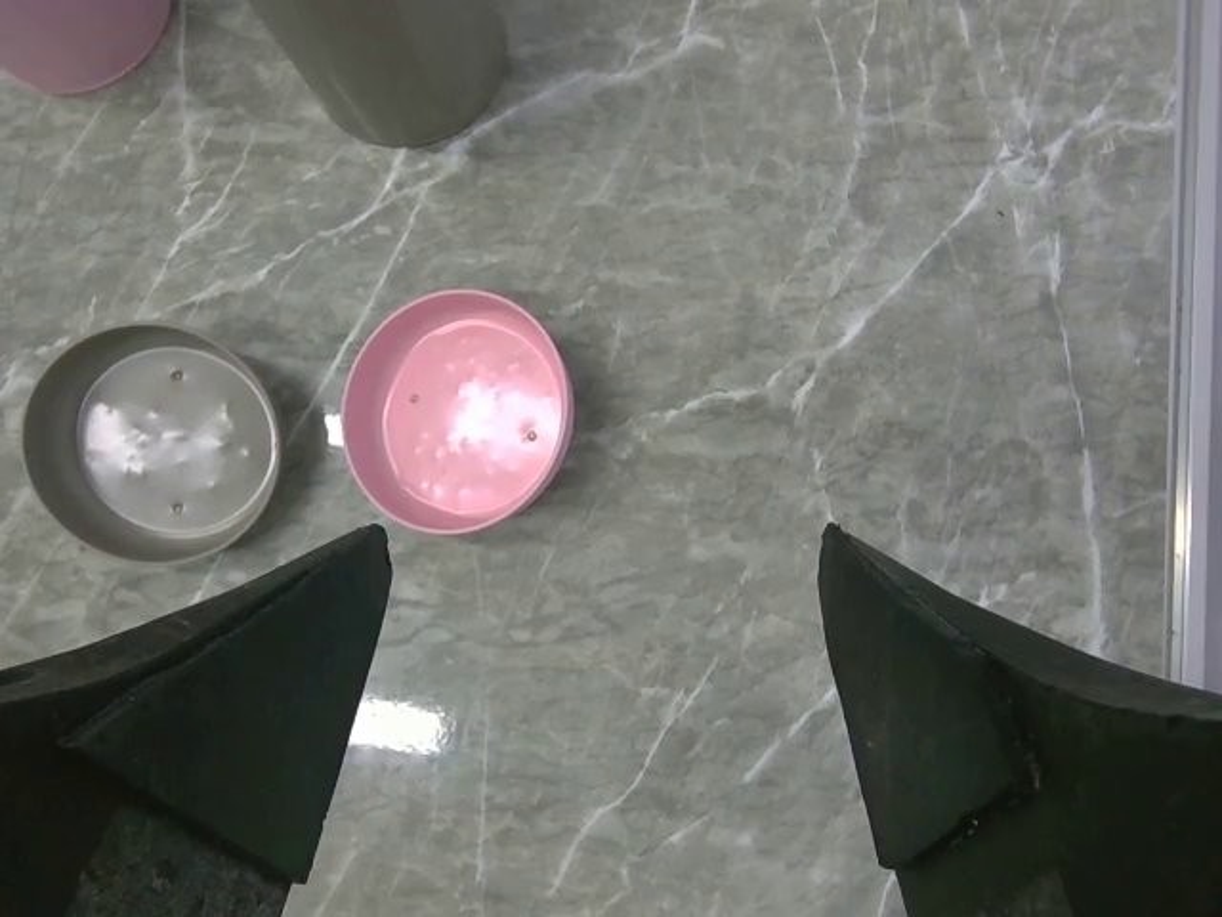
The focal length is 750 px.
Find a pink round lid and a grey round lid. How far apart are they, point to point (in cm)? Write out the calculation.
Pink round lid: pixel (459, 411), depth ≈ 36.3 cm
Grey round lid: pixel (153, 440), depth ≈ 36.1 cm
Gap in the image plane ≈ 14.9 cm
Depth gap = 36.3 - 36.1 = 0.2 cm
Straight-line distance = √(gap in the image plane² + depth gap²) = √(14.9² + 0.2²) = 14.9 cm
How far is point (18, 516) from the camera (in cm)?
37.1
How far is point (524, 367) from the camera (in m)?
0.357
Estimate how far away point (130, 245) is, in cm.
38.7
